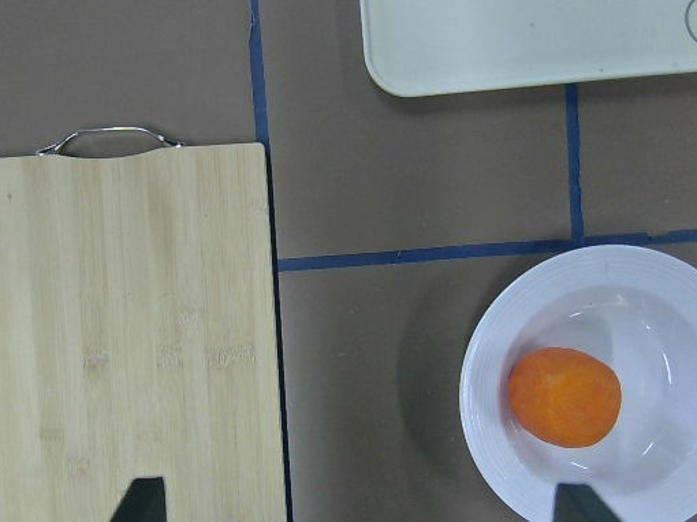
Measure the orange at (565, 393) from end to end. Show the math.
Physical size ≈ 6.8 cm
Edges: (565, 349), (565, 446)
Size in pixels = 446 - 349 = 97 px
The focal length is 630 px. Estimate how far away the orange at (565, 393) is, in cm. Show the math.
Distance from the camera = focal length * physical size / size in pixels = 630 * 6.8 / 97 = 44.2 cm
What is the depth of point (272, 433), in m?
0.503
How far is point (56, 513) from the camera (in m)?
0.507
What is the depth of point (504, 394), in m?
0.480
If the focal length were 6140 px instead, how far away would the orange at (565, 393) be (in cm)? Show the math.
Distance from the camera = focal length * physical size / size in pixels = 6140 * 6.8 / 97 = 430.4 cm
